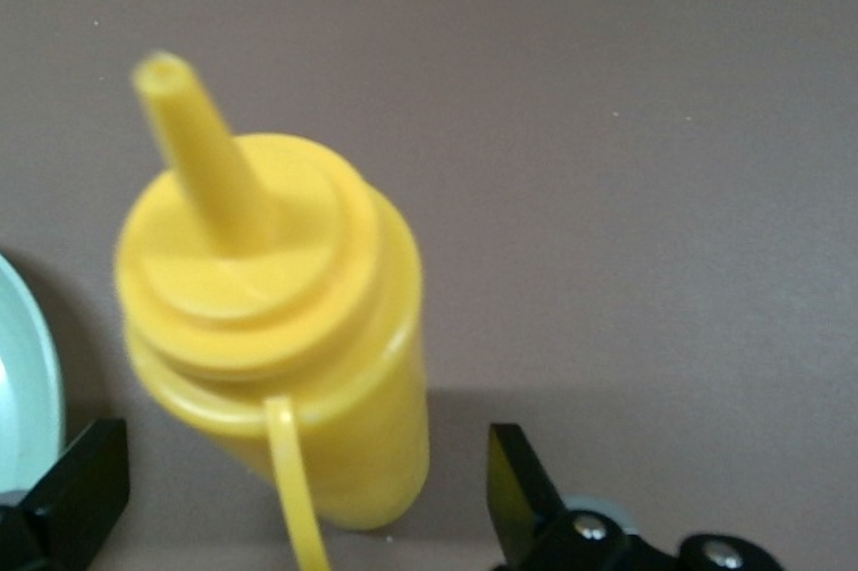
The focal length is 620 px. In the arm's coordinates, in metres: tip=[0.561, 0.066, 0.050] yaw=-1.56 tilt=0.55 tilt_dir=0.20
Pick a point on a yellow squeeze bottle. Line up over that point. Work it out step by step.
Yellow squeeze bottle: pixel (267, 268)
Where the gripper would land: (314, 438)
Error right in the image: about 0.011 m, after correcting for the viewing angle (in raw pixels, the point is left of the landing spot)
Error up in the image: about 0.014 m
Image right, in the arm's axes = (cos(yaw), sin(yaw)) = (cos(-1.56), sin(-1.56)) = (0.011, -1.000)
Image up, in the arm's axes = (-sin(yaw), cos(yaw)) = (1.000, 0.011)
Move = error right * image right + error up * image up = 0.011 * (0.011, -1.000) + 0.014 * (1.000, 0.011) = (0.014, -0.011) m
Goal = tip + move = (0.561, 0.066) + (0.014, -0.011) = (0.575, 0.055) m
Distance to move = sqrt(0.014^2 + (-0.011)^2) = 0.018 m
Lined up to begin with (within 0.02 m)? 0.018 < 0.02, so yes
